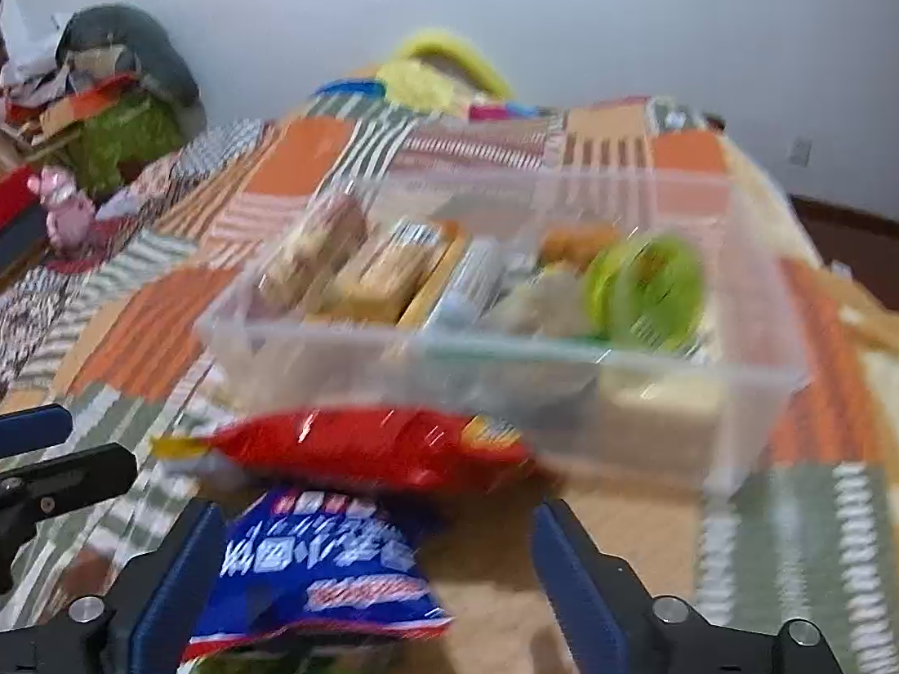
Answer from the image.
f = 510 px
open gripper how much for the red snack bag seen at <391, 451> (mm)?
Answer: I'd say 23 mm.
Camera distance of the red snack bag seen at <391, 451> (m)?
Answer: I'd estimate 0.142 m.
